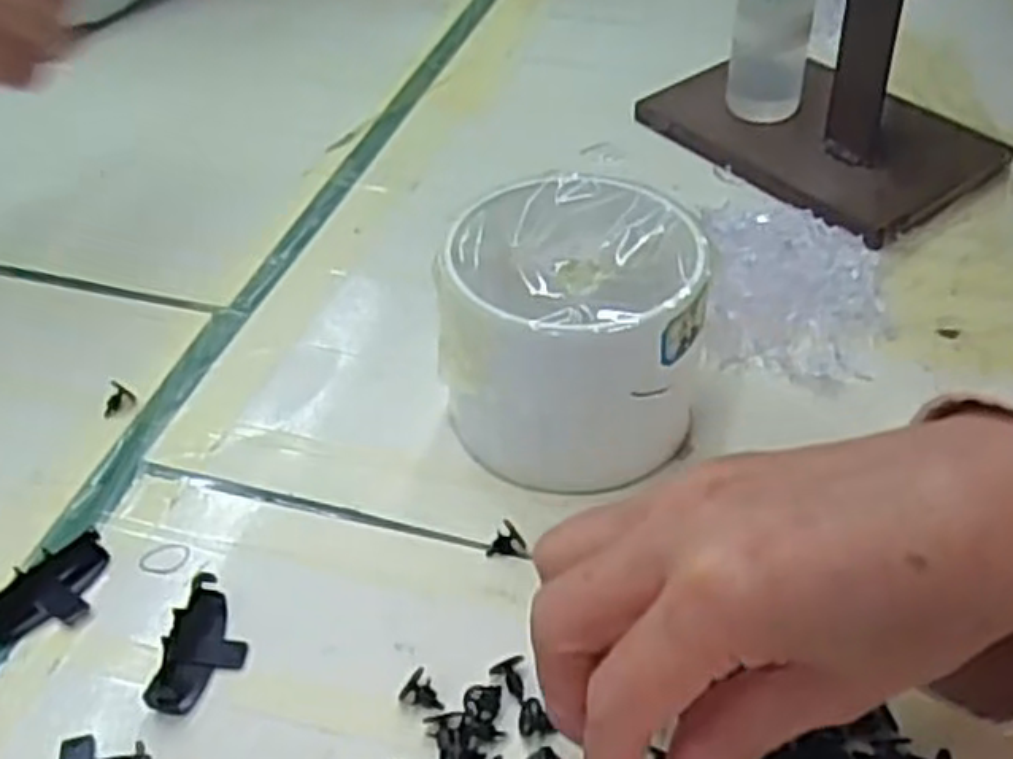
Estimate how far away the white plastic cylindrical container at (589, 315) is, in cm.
36.7
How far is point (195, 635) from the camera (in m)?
0.31
